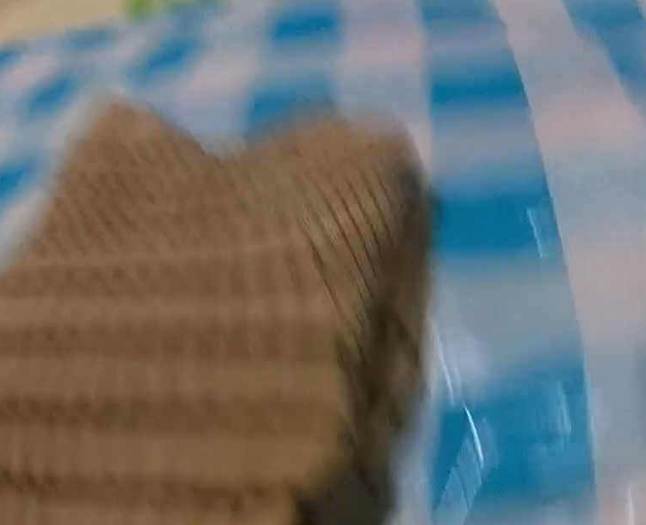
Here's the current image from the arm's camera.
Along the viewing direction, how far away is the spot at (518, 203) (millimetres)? around 278 mm
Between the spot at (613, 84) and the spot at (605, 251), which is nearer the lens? the spot at (605, 251)
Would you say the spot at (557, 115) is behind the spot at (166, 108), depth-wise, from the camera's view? no
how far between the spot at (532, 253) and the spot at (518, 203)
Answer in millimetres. around 33 mm
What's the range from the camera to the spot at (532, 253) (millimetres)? around 255 mm
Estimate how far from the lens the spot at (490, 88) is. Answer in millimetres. around 349 mm
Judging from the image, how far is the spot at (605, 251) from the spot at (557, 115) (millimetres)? around 101 mm
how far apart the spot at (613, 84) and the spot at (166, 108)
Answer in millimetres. around 279 mm
